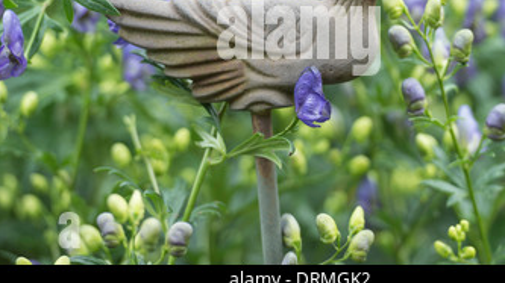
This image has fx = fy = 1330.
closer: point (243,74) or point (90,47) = Point (243,74).
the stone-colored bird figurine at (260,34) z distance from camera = 25.0 inches.
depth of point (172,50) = 25.0 inches.
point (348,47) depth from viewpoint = 25.0 inches.
